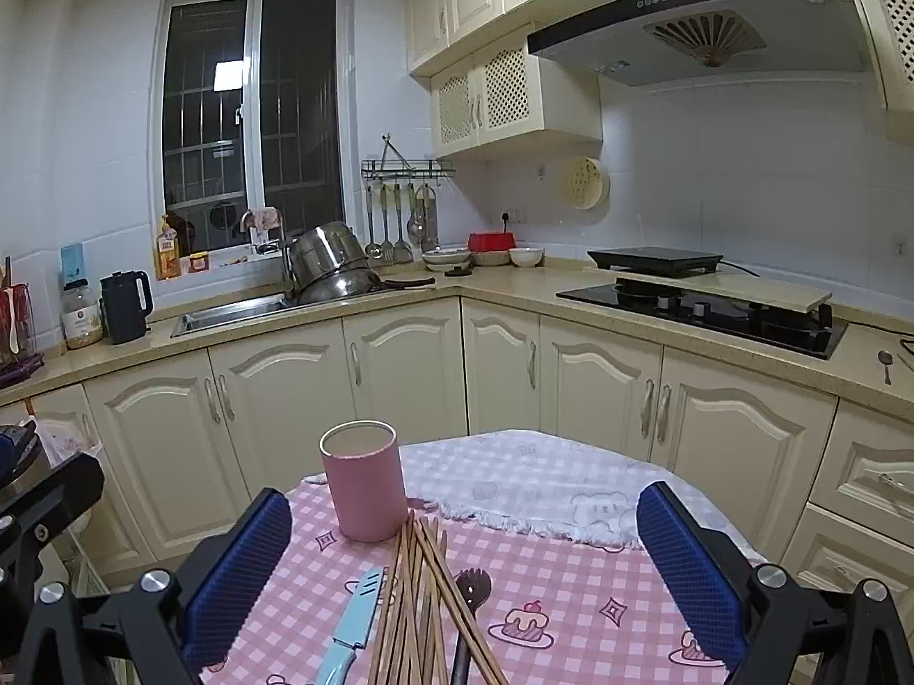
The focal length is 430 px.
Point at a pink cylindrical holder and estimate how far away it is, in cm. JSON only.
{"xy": [364, 480], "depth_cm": 39.8}
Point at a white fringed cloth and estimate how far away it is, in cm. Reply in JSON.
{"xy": [533, 489], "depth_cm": 49.4}
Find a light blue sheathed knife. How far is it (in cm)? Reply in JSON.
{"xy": [341, 652], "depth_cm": 28.1}
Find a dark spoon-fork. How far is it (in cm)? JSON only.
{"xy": [460, 676], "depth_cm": 26.4}
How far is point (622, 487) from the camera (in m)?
0.48
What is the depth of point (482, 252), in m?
1.93
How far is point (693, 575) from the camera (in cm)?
7.6
